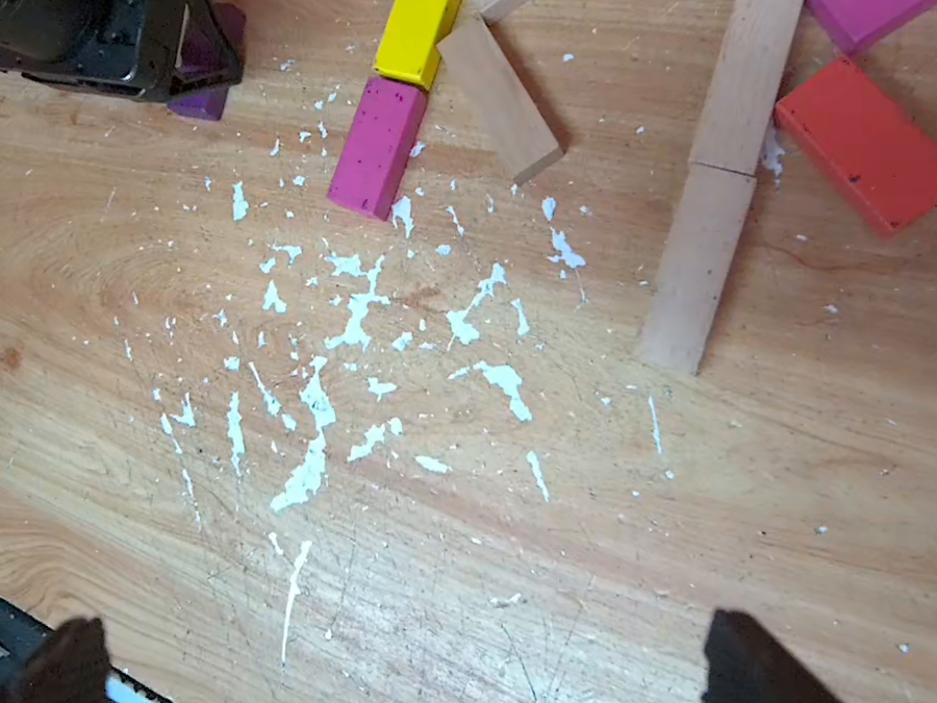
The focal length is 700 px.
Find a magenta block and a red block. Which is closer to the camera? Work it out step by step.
Magenta block: pixel (379, 148), depth ~ 33.6 cm
Red block: pixel (868, 143), depth ~ 25.7 cm
Comparison: 25.7 < 33.6
Answer: red block
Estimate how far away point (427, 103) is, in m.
0.344
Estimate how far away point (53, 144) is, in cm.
44.4
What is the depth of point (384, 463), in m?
0.320
